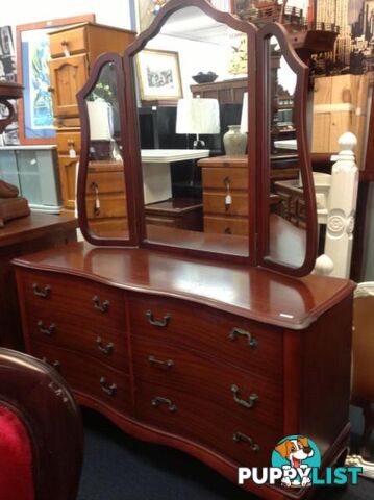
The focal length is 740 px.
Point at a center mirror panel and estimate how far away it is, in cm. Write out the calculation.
Location: (195, 133)
Endpoints: (191, 6), (199, 250)
Apparent size = sqrt((199 - 191)^2 + (250 - 6)^2) = 244 px
Physical size ≈ 92.0 cm
Depth = focal length * physical size / apparent size = 740 * 92.0 / 244 = 279.0 cm
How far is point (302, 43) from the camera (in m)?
2.721
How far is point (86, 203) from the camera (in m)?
3.071
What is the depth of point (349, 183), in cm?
261.1
